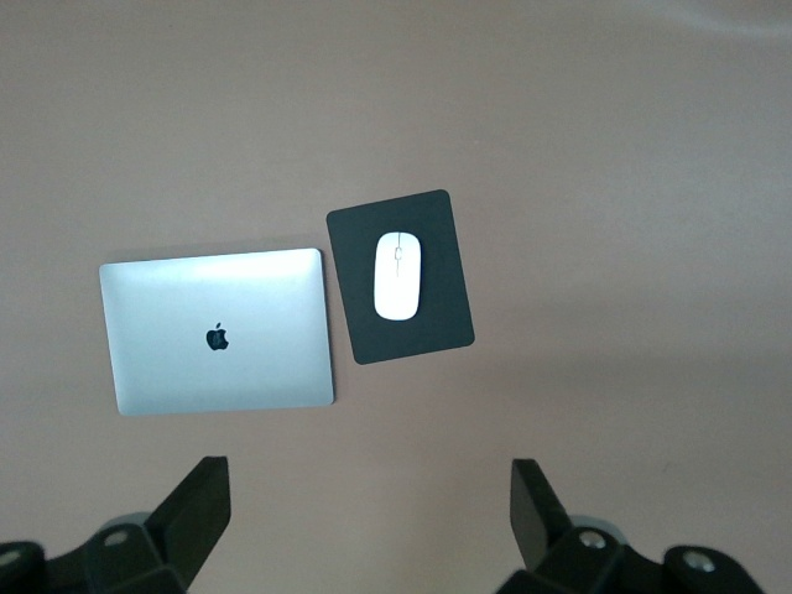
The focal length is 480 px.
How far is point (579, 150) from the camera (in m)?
0.61
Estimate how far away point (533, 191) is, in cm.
61.8
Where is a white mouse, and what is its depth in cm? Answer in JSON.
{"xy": [397, 265], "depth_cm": 61.5}
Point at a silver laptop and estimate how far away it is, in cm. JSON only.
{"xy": [213, 333], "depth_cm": 64.6}
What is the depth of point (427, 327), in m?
0.64
